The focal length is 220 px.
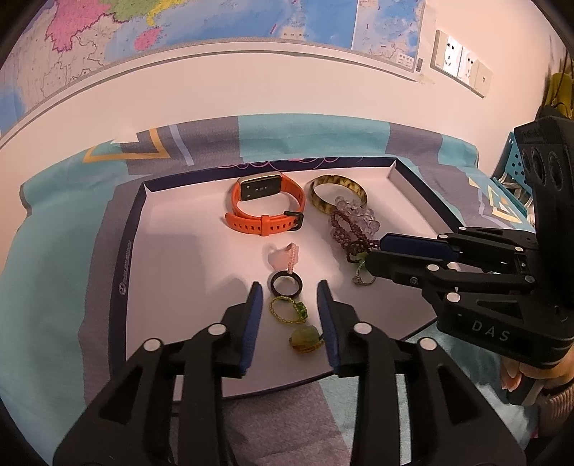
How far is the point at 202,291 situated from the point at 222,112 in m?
0.238

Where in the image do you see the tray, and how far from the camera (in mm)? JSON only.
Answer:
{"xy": [172, 250], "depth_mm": 162}

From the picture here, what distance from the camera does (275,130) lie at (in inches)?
11.08

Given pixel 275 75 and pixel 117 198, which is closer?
pixel 117 198

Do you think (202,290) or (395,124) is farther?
(395,124)

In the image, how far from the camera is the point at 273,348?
4.77 inches

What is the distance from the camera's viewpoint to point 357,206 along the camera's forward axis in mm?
192

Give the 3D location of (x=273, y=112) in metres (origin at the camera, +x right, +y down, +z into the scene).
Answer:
(-0.021, -0.170, 0.281)

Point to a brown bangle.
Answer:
[337,193]

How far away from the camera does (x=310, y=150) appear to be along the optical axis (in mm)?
312

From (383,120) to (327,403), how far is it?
0.407 meters

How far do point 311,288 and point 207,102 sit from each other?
0.860 feet

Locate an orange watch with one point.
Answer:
(266, 211)

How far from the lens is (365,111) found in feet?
1.026

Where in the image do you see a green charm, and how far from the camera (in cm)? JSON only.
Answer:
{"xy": [304, 339], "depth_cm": 11.8}

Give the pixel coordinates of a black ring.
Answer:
(286,283)

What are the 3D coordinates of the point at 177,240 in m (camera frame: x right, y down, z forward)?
(-0.094, 0.008, 0.169)

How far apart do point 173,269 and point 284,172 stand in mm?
142

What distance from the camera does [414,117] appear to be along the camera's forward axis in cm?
33.8

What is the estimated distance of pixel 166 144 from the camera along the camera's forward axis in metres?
0.245

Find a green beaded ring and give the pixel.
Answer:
(287, 310)

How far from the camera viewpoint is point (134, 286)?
0.407 ft

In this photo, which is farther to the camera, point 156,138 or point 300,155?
point 300,155
